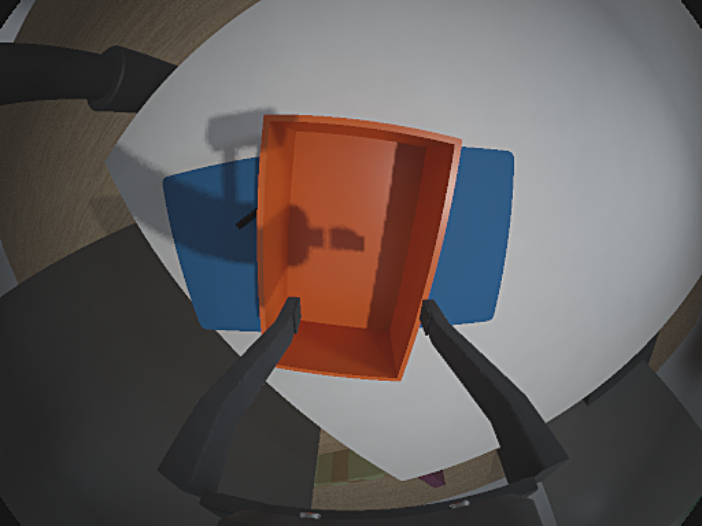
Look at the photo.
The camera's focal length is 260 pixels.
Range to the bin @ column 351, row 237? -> It's 25.4 centimetres away.
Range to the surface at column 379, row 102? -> It's 20.6 centimetres away.
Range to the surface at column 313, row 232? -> It's 25.2 centimetres away.
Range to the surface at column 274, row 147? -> It's 16.7 centimetres away.
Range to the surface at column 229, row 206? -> It's 24.6 centimetres away.
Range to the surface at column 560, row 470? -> It's 68.3 centimetres away.
